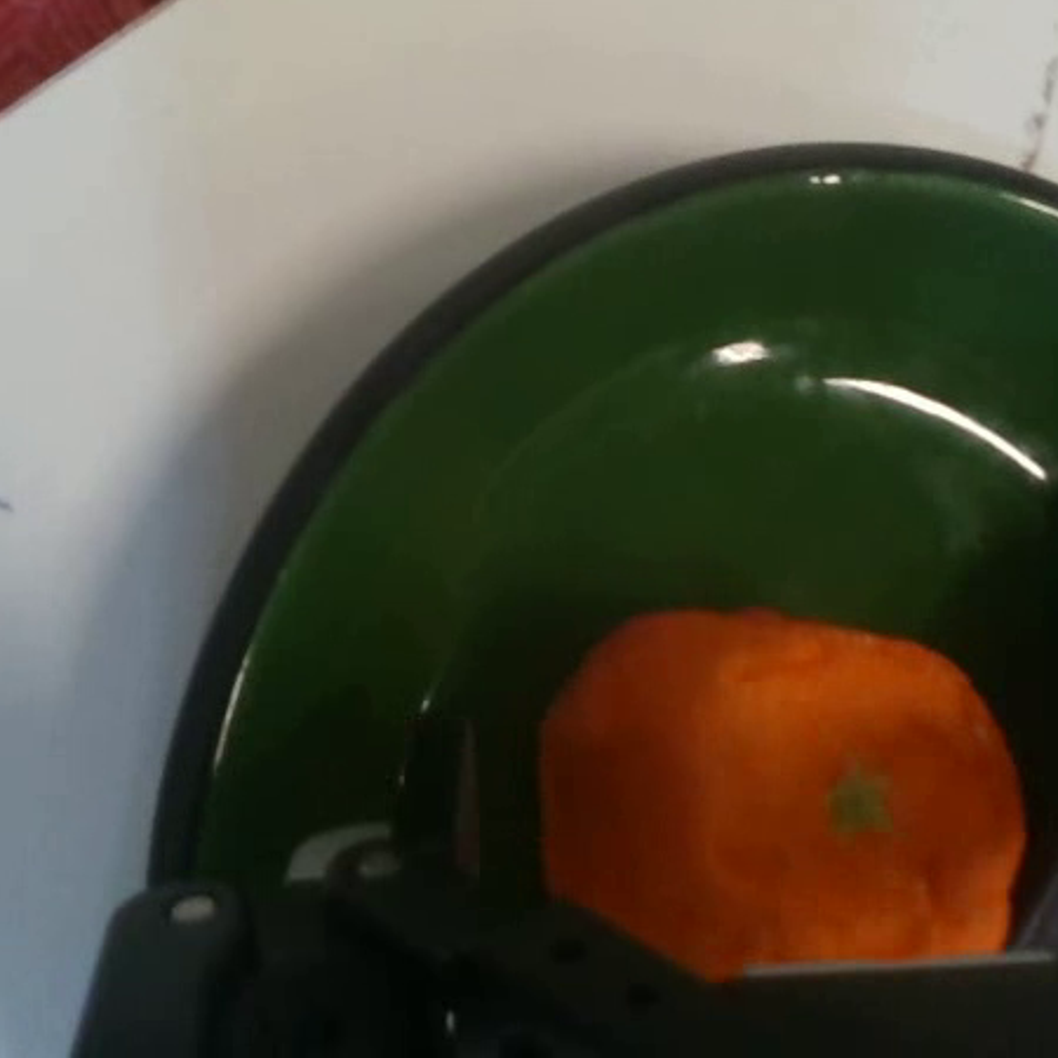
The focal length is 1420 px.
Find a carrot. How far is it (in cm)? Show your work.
Location: (774, 791)
Edges: (539, 795), (1021, 795)
Size in pixels = 1021 − 539 = 482 px
Physical size ≈ 6.5 cm
Depth = focal length × physical size / size in pixels = 1420 × 6.5 / 482 = 19.1 cm
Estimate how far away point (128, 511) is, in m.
0.206
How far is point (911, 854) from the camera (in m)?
0.184
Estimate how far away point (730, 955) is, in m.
0.175
